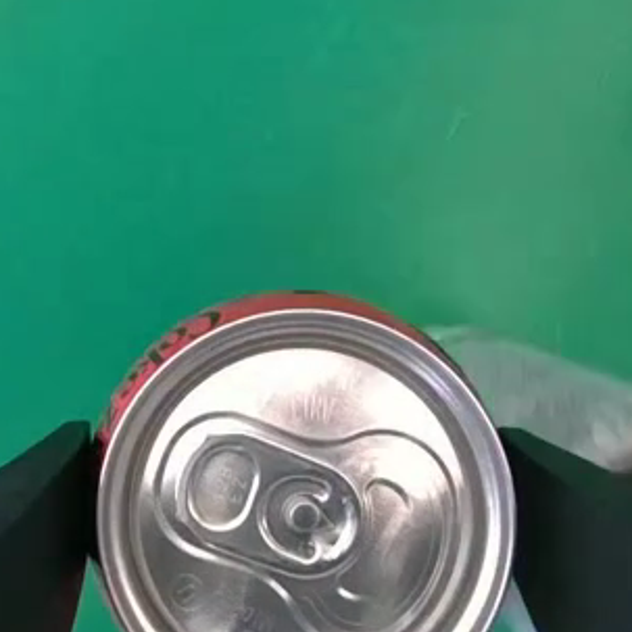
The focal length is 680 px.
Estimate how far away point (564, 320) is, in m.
0.26
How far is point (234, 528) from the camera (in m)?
0.09
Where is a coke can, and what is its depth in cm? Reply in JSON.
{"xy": [307, 495], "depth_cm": 8.7}
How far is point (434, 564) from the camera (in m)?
0.09
